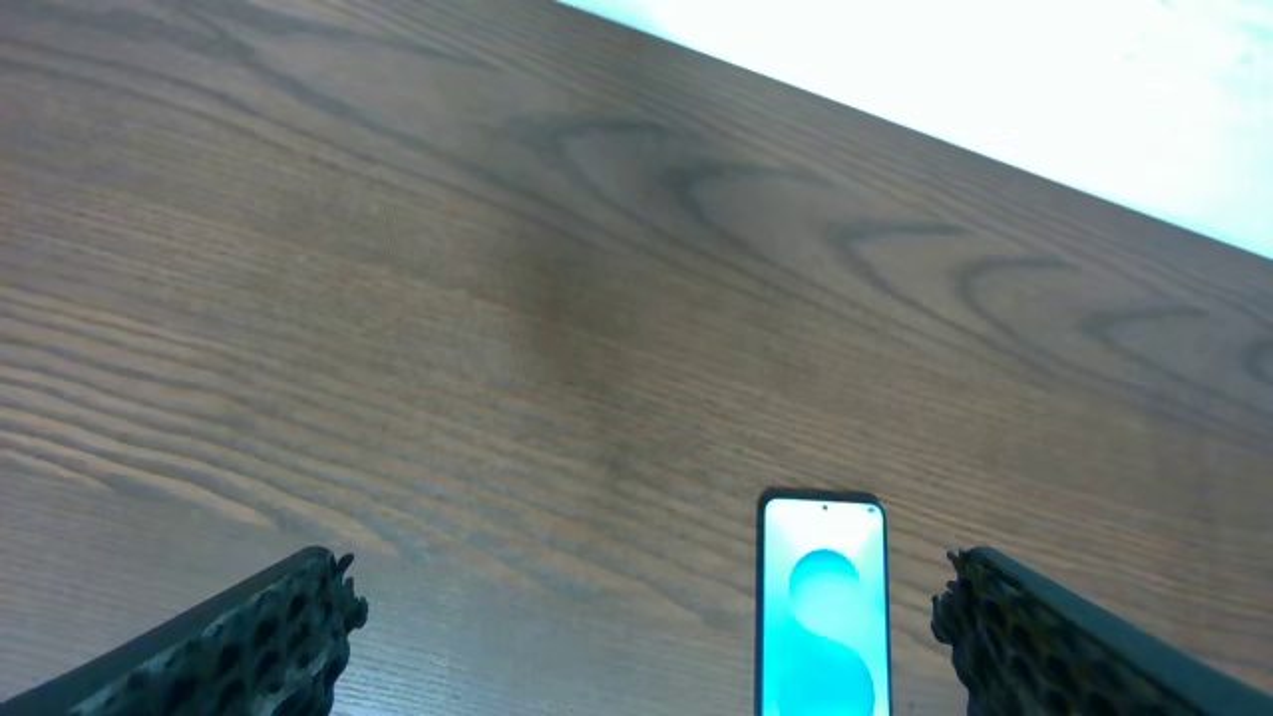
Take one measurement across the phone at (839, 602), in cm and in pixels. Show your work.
Actual span ≈ 7.5 cm
Edge pixels: (758, 602), (888, 602)
Apparent span = 888 - 758 = 130 px
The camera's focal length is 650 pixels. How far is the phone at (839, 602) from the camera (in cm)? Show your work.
Depth = focal length · actual span / apparent span = 650 · 7.5 / 130 = 37.5 cm
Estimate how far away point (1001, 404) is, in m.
0.416
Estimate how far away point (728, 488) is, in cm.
36.4
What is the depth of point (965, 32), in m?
0.380
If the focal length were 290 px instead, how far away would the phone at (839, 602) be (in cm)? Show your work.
Depth = focal length · actual span / apparent span = 290 · 7.5 / 130 = 16.7 cm
